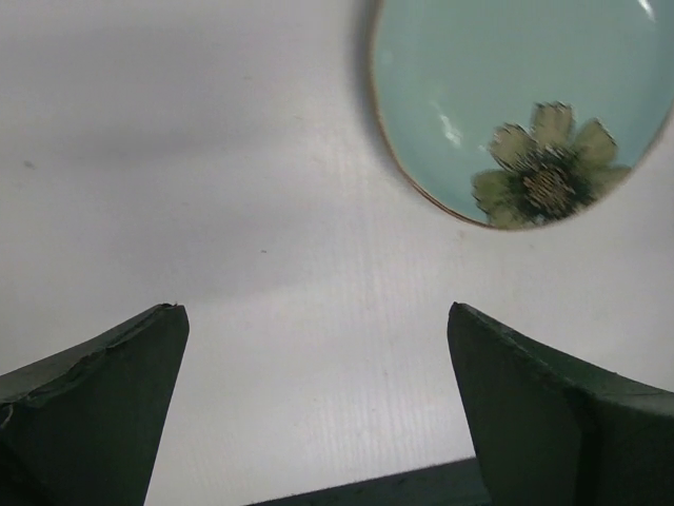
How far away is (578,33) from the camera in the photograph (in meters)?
0.283

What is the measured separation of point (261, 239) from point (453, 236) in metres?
0.130

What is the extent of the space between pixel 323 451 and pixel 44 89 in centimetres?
30.6

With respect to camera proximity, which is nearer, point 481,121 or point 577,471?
point 577,471

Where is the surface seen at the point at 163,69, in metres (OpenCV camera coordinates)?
(-0.099, -0.105, 0.257)

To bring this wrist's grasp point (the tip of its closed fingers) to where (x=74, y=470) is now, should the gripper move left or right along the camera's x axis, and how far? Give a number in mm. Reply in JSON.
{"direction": "left", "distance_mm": 41}

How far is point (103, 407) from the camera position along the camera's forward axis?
92 mm

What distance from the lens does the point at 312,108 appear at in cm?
27.6

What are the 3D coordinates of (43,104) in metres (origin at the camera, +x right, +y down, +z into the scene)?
(-0.167, -0.084, 0.251)

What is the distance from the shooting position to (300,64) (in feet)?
0.881

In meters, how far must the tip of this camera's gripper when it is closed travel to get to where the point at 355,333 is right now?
0.180

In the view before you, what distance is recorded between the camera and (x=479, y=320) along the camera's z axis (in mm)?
123

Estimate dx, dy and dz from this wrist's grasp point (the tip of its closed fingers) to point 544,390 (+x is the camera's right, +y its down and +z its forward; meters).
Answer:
(0.046, 0.006, -0.063)

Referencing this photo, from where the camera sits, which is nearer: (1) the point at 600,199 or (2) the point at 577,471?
(2) the point at 577,471

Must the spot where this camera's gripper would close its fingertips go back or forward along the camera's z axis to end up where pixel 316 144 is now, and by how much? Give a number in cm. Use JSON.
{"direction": "forward", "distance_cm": 13.4}

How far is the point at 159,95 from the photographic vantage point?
0.853 feet

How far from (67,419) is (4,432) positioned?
1.7 centimetres

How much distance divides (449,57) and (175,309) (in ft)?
0.732

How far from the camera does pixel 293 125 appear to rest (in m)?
0.277

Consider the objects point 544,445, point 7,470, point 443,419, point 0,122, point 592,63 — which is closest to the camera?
point 7,470

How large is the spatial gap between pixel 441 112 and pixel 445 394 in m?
0.208

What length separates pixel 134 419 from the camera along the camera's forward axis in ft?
0.353

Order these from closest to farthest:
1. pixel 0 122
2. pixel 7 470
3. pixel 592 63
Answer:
pixel 7 470
pixel 0 122
pixel 592 63

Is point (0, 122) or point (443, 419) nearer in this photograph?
point (0, 122)

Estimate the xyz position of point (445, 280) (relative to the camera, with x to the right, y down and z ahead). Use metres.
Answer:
(0.076, 0.020, 0.324)

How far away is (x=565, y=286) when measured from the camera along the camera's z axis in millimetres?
342

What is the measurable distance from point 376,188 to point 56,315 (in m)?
0.222
